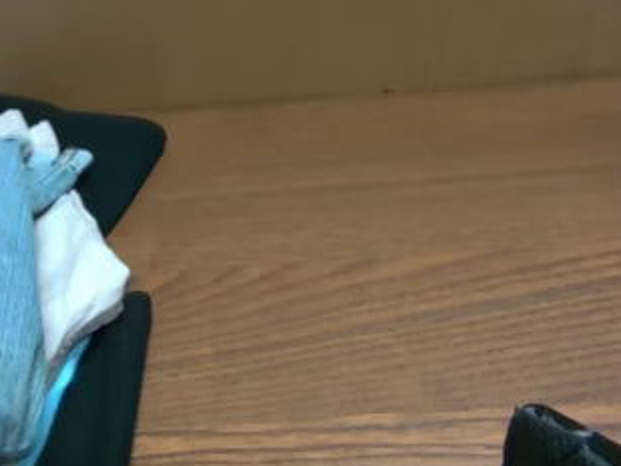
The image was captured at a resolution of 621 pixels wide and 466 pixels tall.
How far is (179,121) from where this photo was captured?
0.577 meters

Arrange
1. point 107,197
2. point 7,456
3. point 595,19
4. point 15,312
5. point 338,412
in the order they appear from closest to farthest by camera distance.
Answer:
1. point 7,456
2. point 15,312
3. point 338,412
4. point 107,197
5. point 595,19

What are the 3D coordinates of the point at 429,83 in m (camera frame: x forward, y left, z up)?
(0.630, -0.108, 0.140)

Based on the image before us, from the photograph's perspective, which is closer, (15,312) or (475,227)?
(15,312)

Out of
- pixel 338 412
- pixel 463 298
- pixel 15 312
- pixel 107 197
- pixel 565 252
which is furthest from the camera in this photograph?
pixel 107 197

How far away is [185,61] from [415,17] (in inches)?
8.05

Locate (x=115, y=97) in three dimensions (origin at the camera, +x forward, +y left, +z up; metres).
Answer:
(0.586, 0.182, 0.127)

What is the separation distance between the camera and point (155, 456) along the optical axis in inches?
11.20

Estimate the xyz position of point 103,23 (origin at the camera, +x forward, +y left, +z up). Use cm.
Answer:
(53.8, 17.9, 18.2)

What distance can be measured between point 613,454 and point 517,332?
286 mm

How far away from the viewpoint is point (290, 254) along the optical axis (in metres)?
0.412

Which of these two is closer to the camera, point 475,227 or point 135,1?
point 475,227

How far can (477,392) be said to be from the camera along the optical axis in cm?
32.4

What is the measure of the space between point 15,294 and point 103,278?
5.5 cm

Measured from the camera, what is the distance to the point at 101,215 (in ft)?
1.411

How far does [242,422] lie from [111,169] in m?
0.247

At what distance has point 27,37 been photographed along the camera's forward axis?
534mm

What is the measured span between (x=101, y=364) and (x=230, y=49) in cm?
34.7

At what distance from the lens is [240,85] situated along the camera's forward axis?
1.965 ft

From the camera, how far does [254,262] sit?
40.5 cm

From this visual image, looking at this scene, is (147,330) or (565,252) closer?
(147,330)

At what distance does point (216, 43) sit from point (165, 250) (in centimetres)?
23.7

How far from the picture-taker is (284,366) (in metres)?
0.333
